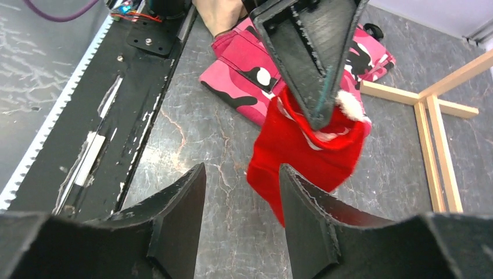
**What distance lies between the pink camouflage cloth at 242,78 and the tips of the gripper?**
My estimate: 27.7 cm.

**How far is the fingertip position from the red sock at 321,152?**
The gap is 6.2 cm.

